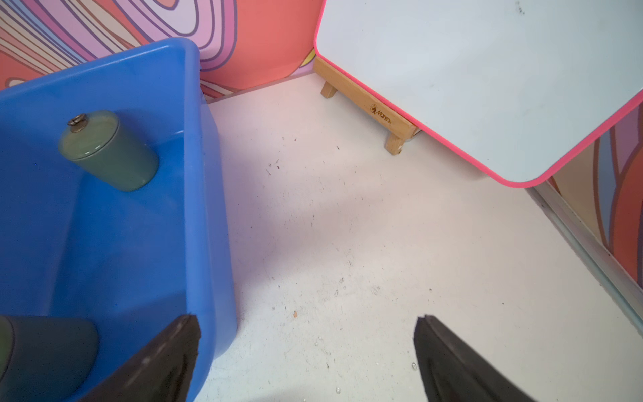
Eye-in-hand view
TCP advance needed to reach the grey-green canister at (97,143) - 0.229m
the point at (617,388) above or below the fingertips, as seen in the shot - below
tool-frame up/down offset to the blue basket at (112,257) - 0.118m down
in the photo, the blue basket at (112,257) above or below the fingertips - above
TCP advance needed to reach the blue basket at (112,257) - 0.183m
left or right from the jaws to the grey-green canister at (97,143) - left
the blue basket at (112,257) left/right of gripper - left
